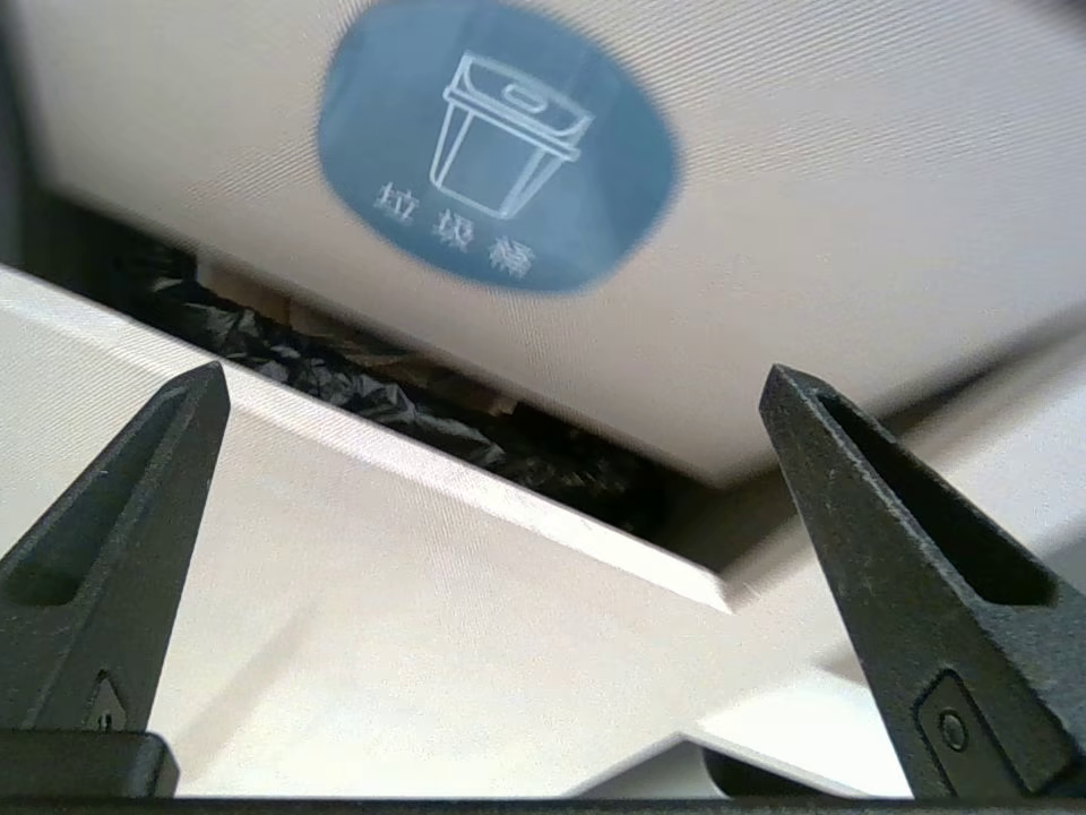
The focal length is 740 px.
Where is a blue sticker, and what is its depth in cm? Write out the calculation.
Position in the image: (497, 145)
Edge pixels: (331, 62), (653, 223)
Size in the image = √((653 - 331)² + (223 - 62)²) = 360 px
Physical size ≈ 9.0 cm
Distance from the camera = focal length × physical size / size in the image = 740 × 9.0 / 360 = 18.5 cm
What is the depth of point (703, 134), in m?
0.171
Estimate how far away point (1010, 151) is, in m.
0.162
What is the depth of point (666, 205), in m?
0.187
